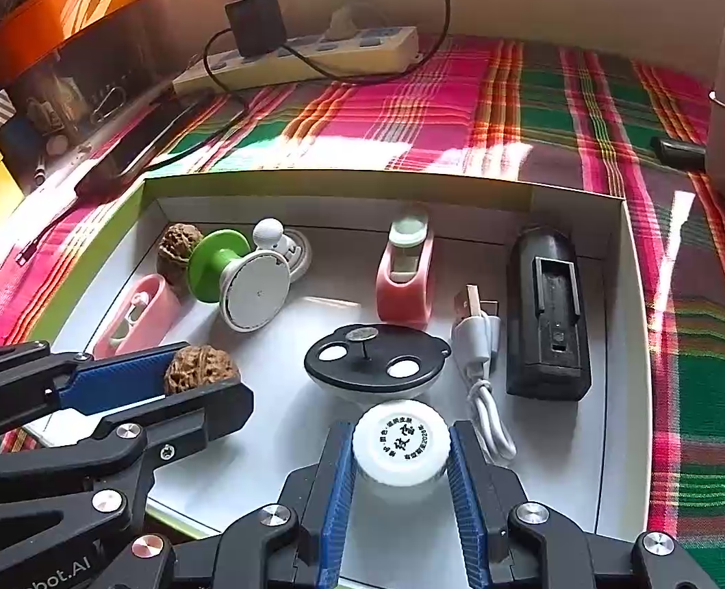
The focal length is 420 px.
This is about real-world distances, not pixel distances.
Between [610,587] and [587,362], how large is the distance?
7.7cm

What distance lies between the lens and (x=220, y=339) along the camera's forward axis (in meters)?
0.174

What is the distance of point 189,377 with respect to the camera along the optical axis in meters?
0.136

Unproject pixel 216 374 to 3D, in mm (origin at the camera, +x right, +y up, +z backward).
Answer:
(-51, -27, -139)

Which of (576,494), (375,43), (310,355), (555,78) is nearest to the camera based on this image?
(576,494)

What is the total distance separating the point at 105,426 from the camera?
9.7 centimetres

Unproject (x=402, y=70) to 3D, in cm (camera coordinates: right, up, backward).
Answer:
(3.1, 19.5, -32.8)

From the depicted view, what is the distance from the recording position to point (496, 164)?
0.718 ft

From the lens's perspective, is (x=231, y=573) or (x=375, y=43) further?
(x=375, y=43)

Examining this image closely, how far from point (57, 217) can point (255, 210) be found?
0.776ft

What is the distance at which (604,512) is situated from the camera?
98mm

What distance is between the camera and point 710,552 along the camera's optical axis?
82 mm

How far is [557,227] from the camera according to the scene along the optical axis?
0.514 feet

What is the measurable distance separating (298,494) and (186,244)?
0.434 feet

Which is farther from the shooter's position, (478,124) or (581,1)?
(581,1)

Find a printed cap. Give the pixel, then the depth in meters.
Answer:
(400, 442), 0.108 meters

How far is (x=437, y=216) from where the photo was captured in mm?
175

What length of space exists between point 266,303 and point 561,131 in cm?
20.8
